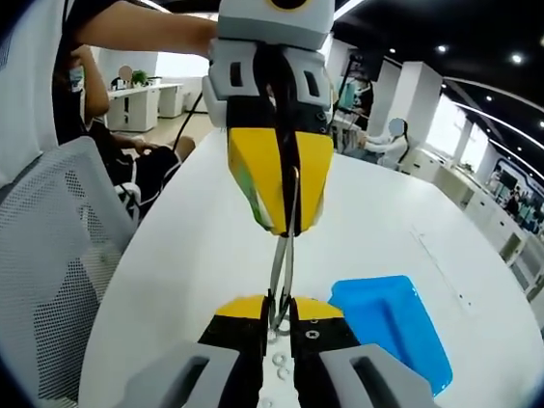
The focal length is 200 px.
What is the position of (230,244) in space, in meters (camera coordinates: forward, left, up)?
(0.281, 0.060, -0.057)

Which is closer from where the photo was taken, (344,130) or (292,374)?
(292,374)

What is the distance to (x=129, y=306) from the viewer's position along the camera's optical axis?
0.163 metres

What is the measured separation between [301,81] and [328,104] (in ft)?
0.072

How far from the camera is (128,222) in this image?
0.248 meters

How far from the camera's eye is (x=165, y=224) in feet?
0.924

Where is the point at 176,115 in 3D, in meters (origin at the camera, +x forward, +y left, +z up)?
(3.615, 2.004, 1.831)

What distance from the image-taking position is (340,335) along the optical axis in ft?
0.214

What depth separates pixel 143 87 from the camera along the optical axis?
8.350 ft

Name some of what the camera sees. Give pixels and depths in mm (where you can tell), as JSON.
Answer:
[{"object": "washers", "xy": [278, 360], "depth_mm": 159}, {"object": "mesh chair", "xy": [39, 258]}]

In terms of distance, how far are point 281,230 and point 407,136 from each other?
2.718m

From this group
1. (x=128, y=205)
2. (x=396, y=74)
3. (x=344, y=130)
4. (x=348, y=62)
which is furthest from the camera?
(x=396, y=74)

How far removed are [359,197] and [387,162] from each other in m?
1.918

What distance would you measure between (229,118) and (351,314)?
249mm

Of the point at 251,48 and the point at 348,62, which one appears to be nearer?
the point at 251,48

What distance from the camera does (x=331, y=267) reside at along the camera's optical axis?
0.924ft

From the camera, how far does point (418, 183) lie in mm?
798

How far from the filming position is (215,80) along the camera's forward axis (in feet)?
0.301
